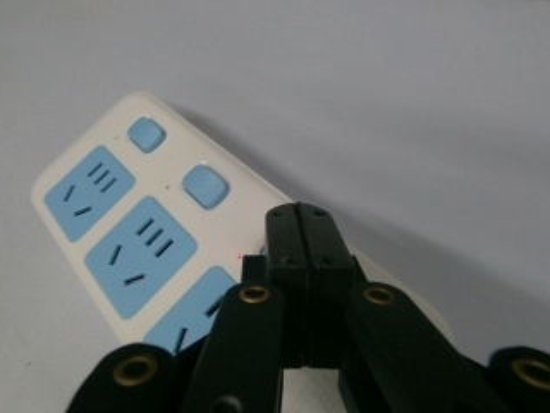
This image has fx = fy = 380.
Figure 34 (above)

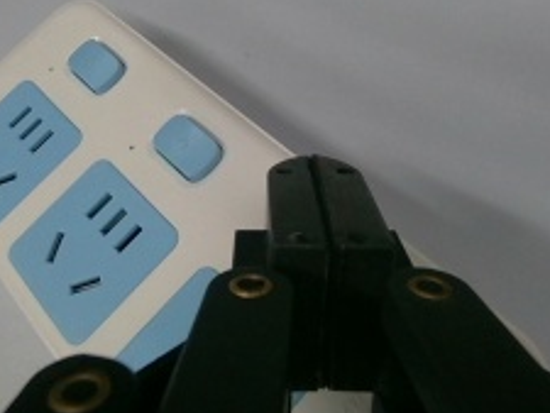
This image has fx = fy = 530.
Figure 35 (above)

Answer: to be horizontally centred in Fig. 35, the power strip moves right.
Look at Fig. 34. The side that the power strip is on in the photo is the left.
